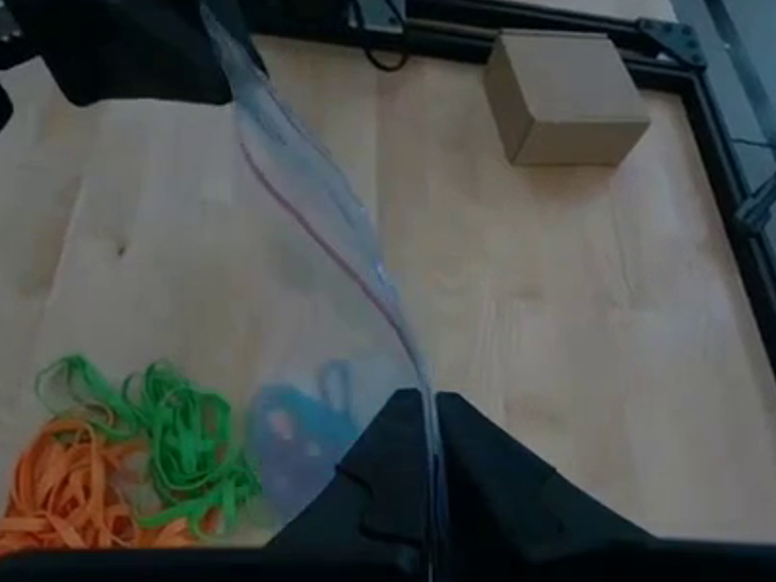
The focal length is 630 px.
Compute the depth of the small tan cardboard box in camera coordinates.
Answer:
The camera sees the small tan cardboard box at a depth of 51.3cm.
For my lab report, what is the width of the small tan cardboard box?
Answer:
The true width of the small tan cardboard box is 12.4cm.
